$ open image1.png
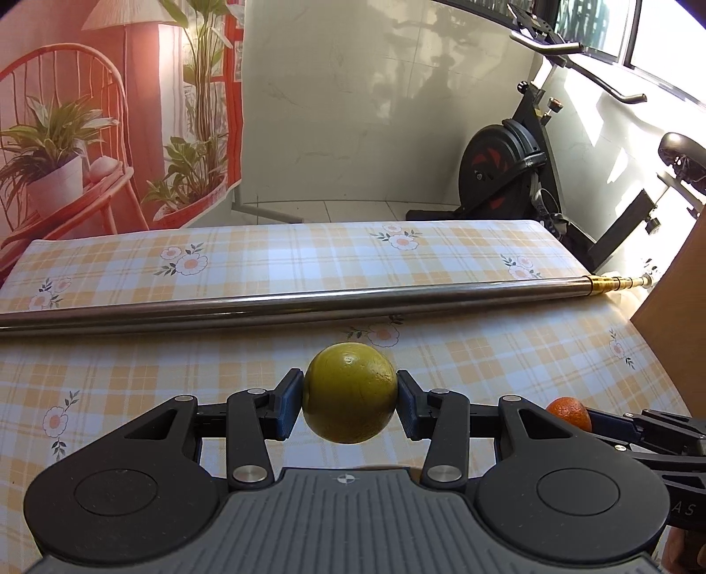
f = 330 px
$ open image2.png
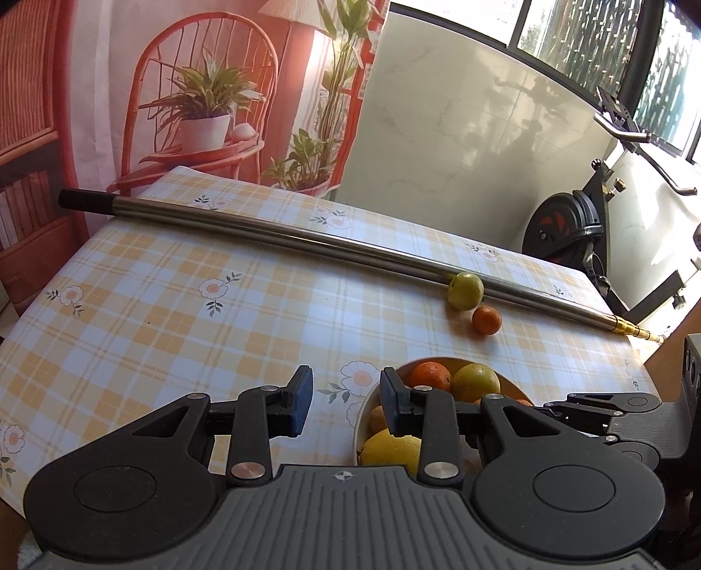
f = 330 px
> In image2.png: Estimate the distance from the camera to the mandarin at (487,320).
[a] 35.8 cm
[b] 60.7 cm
a
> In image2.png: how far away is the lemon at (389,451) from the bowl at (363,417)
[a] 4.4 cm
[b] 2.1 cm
a
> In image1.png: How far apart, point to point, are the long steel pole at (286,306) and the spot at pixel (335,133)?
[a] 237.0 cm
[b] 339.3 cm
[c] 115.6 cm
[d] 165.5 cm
c
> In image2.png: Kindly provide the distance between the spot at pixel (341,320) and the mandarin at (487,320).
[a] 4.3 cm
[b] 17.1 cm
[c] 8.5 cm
b
